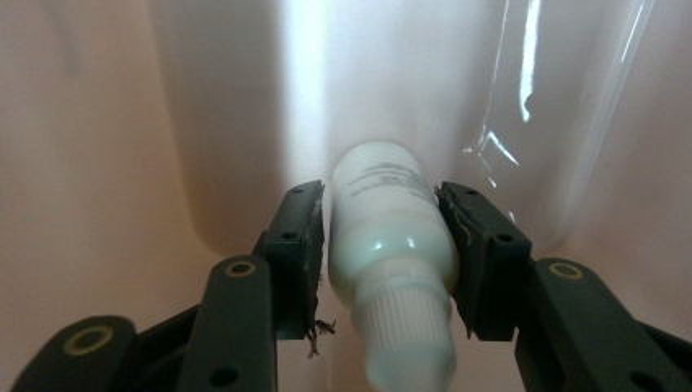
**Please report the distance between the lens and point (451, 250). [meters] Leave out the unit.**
0.078

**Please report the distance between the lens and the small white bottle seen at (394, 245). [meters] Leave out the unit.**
0.074

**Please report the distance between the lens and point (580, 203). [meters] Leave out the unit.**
0.128

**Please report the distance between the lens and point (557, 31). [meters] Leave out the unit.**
0.103

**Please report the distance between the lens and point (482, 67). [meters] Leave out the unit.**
0.108

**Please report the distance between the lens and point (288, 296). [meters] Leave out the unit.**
0.077

